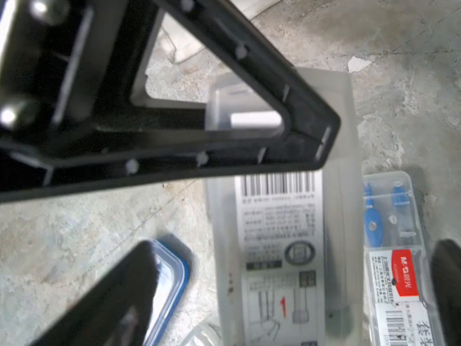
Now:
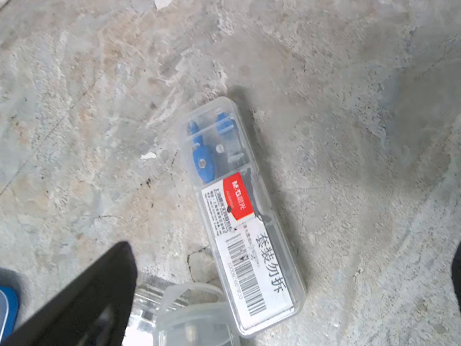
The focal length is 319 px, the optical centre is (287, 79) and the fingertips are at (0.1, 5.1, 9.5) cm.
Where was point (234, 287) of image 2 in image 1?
out of view
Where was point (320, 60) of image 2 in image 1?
out of view
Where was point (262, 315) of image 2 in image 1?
out of view
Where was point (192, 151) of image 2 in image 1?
[364, 211]
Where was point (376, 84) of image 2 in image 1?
out of view
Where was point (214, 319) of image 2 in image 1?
out of view
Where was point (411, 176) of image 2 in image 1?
out of view
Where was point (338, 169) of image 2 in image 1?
out of view
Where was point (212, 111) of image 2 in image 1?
[391, 182]
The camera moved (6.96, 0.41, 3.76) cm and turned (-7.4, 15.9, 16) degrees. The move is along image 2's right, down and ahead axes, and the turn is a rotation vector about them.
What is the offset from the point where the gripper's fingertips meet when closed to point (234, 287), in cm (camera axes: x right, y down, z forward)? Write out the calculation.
Match in image 1: out of view, so can't triangulate
Estimated depth ~ 18.6 cm
Right of the camera ~ -3.1 cm
Down from the camera ~ 11.3 cm
From the fingertips = (right, down, depth) - fingertips = (-3.1, 11.3, 18.6) - (0.1, 5.1, 9.5) = (-3.2, 6.2, 9.1) cm
Between the fingers? no
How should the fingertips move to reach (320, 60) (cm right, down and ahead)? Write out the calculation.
Match in image 1: out of view, so can't triangulate
Estimated depth ~ 22.5 cm
Right of the camera = (x - centre x) * depth / focal length = (320 - 287) * 22.5 / 319 = 2.3 cm
Down from the camera = (y - centre y) * depth / focal length = (60 - 79) * 22.5 / 319 = -1.3 cm
From the fingertips = (right, down, depth) - fingertips = (2.3, -1.3, 22.5) - (0.1, 5.1, 9.5) = (2.2, -6.4, 13.0) cm
Between the fingers? no
